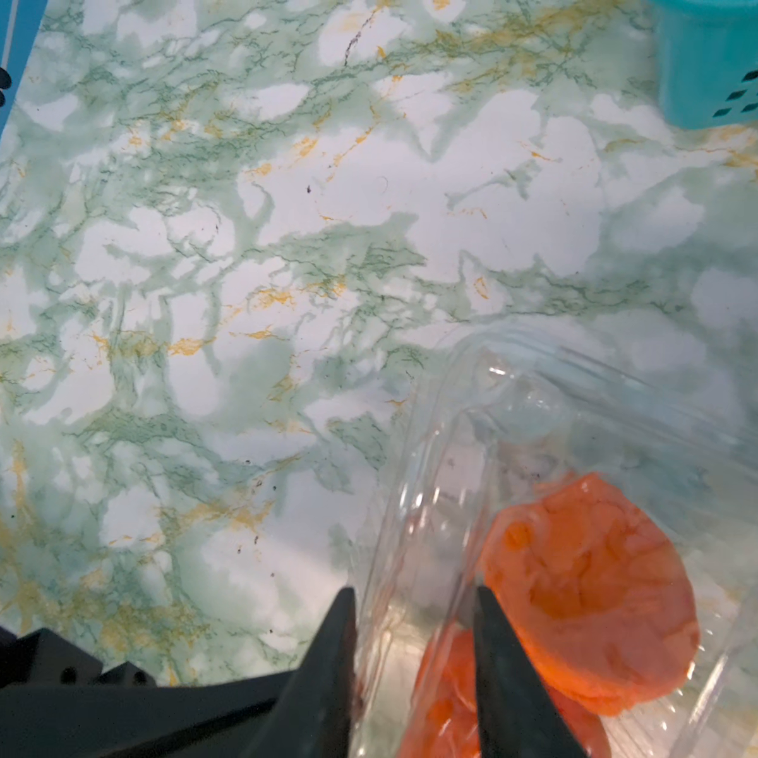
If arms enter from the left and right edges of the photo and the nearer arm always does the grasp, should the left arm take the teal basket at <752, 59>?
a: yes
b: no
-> b
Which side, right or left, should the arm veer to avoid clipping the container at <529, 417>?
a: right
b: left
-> b
